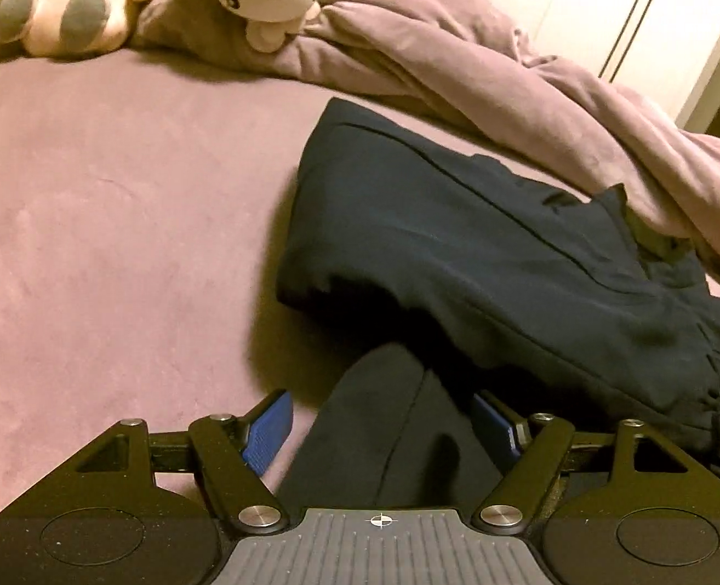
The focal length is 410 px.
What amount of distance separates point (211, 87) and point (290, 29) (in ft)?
0.512

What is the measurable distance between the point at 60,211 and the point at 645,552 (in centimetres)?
32.1

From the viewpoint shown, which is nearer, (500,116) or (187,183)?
(187,183)

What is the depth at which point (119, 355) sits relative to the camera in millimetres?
168

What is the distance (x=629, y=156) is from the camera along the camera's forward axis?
1.599 feet

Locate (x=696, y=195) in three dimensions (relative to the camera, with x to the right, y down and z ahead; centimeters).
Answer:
(50.2, -14.9, 44.8)

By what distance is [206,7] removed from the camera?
1.534 ft

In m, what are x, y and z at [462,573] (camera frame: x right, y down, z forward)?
(0.014, 0.040, 0.047)

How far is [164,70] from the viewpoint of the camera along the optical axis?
46.8 centimetres

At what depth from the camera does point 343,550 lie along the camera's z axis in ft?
0.175

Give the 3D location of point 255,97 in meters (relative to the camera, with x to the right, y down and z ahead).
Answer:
(-0.130, -0.240, 0.454)

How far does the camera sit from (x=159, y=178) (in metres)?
0.278

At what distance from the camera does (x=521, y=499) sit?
6.3 centimetres

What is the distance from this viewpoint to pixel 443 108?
529 millimetres

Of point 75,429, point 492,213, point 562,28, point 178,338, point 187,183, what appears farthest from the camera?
point 562,28

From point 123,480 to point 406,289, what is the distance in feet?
0.405

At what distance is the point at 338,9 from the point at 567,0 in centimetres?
160.5

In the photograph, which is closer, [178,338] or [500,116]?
[178,338]

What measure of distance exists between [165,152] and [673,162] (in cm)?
64.8

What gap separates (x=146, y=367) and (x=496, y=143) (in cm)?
53.3

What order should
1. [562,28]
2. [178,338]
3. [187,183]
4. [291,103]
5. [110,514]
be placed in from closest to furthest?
[110,514]
[178,338]
[187,183]
[291,103]
[562,28]

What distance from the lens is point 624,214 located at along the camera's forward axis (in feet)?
1.321

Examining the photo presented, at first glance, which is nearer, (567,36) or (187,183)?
(187,183)
